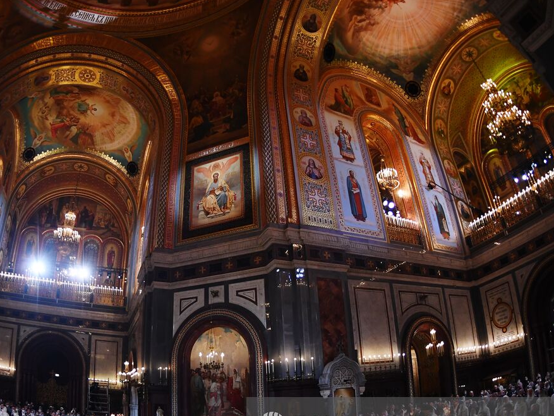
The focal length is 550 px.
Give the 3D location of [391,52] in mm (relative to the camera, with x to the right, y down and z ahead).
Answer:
(4403, -5949, 21905)

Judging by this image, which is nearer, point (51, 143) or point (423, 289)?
point (423, 289)

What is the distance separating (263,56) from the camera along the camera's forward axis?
20.1 metres

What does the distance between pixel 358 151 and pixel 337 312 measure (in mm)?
6769

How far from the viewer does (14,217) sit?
2735cm

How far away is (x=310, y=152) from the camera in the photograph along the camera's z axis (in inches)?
766

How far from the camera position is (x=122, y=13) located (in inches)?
802

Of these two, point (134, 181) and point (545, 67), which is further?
point (134, 181)

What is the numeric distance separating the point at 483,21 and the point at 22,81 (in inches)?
659

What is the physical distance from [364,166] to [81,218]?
677 inches

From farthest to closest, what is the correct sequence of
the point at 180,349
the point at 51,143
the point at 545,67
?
the point at 51,143, the point at 180,349, the point at 545,67

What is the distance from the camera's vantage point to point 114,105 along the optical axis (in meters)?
24.0

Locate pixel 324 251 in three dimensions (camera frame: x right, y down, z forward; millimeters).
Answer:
(1497, 1391, 17575)

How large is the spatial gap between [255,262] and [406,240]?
5.74m

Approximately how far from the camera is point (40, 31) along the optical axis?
19.6 m

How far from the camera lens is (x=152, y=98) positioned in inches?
862

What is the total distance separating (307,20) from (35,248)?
61.2 ft

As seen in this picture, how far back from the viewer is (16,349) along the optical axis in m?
23.6

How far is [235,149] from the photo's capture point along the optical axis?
1995 cm

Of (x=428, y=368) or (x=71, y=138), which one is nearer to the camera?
(x=428, y=368)

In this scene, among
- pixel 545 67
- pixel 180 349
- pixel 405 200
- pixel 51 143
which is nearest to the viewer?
pixel 545 67

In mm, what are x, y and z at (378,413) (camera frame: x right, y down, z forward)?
(2940, 5979, 15860)

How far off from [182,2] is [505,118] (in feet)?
39.1
